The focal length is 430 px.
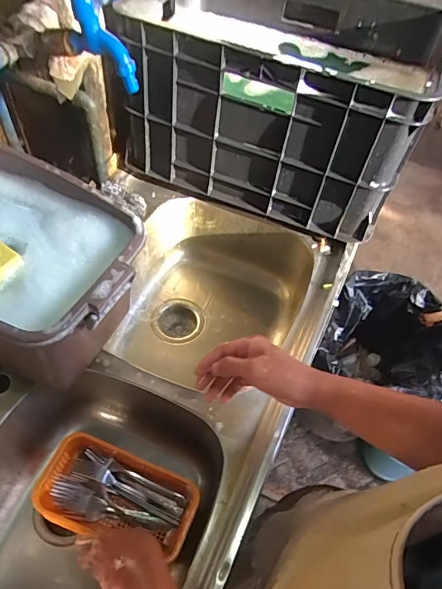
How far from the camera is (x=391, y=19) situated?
0.915m

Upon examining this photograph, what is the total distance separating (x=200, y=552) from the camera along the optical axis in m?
0.509

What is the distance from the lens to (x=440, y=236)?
1894 millimetres

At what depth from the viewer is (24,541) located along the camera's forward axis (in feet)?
1.981

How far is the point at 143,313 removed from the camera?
35.50 inches

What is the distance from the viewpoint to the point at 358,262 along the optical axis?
67.22 inches

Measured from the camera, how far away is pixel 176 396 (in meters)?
0.637

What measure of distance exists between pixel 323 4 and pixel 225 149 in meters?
0.330

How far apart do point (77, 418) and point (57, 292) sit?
29.1 centimetres

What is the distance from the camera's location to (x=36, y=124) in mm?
878

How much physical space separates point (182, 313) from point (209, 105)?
1.251 feet

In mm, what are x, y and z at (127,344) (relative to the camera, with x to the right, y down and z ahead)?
(-191, 120, 857)

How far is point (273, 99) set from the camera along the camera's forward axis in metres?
0.742

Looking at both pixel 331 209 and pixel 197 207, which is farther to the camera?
pixel 197 207

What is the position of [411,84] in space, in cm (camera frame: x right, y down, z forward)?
(35.1, -35.9, 93.9)

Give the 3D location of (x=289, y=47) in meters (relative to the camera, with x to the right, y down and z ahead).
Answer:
(0.129, -0.454, 1.000)

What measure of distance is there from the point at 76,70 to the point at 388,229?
1467 millimetres

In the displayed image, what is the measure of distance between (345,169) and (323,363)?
1.411 feet

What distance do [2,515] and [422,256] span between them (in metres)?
1.729
